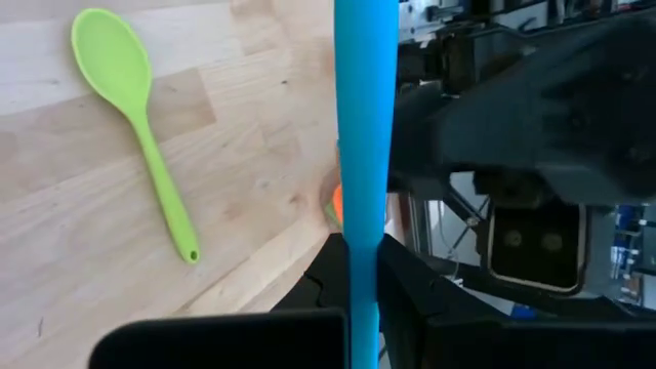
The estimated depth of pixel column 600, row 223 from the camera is 0.15m.
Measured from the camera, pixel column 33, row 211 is 0.21m away.
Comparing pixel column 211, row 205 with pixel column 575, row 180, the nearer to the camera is pixel column 575, row 180.
